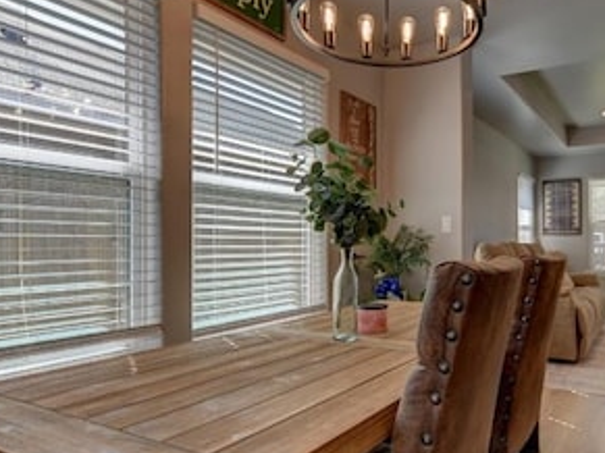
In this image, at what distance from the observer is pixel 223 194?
2591 mm

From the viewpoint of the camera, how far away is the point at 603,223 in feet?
21.9

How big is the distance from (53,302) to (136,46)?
41.6 inches

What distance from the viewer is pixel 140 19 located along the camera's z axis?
2231mm

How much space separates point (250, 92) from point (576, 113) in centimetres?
493

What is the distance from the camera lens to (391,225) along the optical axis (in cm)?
361

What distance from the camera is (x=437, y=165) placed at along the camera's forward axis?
11.2 feet

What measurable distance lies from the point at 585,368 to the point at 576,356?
13cm

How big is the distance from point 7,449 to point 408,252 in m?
2.78

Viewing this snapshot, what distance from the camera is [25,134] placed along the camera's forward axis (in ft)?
6.24

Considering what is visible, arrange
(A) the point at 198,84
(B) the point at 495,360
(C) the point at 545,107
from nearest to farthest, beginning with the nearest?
(B) the point at 495,360, (A) the point at 198,84, (C) the point at 545,107

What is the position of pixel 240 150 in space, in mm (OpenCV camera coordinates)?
(-265, -378, 2652)

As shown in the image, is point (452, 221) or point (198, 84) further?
point (452, 221)

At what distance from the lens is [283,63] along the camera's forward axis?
2.88 metres

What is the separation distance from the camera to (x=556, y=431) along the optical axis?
2407mm

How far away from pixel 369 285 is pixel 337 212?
1.95 metres

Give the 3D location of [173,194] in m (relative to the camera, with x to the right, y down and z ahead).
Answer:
(-0.51, -0.13, 2.32)

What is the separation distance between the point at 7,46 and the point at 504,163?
554 centimetres

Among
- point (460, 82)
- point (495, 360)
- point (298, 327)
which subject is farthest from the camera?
point (460, 82)

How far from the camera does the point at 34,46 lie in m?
1.93

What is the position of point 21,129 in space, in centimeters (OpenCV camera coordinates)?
(-88, -31, 190)

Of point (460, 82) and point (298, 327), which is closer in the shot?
point (298, 327)

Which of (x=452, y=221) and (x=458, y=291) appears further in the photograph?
(x=452, y=221)
